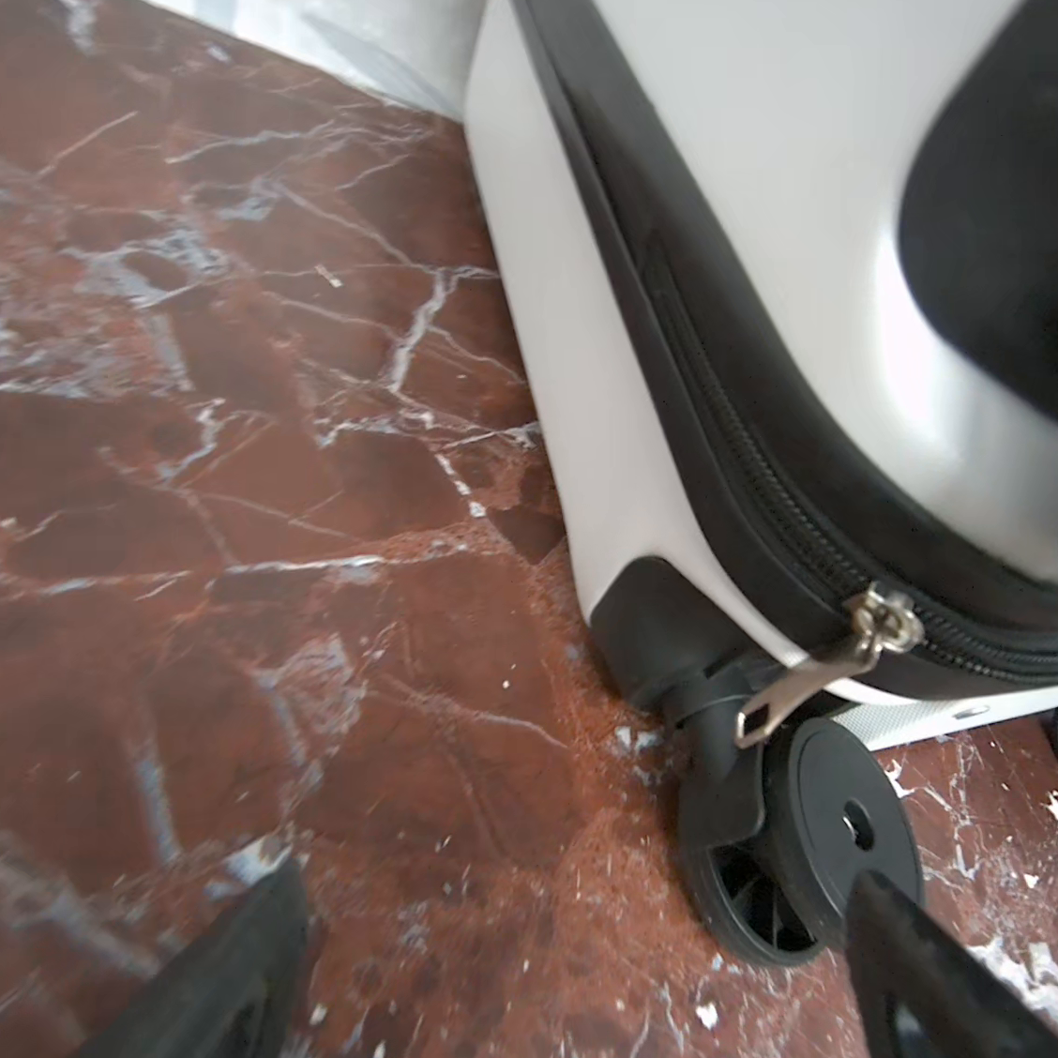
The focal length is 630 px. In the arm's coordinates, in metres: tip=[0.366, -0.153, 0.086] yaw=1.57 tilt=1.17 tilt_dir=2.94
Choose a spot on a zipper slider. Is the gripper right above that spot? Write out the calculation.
Zipper slider: pixel (886, 627)
Going straight down, the gripper lands at: (427, 975)
Offset right in the image: about 0.049 m
Offset up in the image: about 0.042 m
Image right, in the arm's axes = (cos(yaw), sin(yaw)) = (cos(1.57), sin(1.57)) = (0.001, 1.000)
Image up, in the arm's axes = (-sin(yaw), cos(yaw)) = (-1.000, 0.001)
Move = offset right * image right + offset up * image up = 0.049 * (0.001, 1.000) + 0.042 * (-1.000, 0.001) = (-0.042, 0.049) m
New position = tip + move = (0.366, -0.153) + (-0.042, 0.049) = (0.324, -0.104) m
Length of the move = sqrt((-0.042)^2 + 0.049^2) = 0.065 m
Lined up (within 0.02 m)? 0.065 >= 0.02, so no
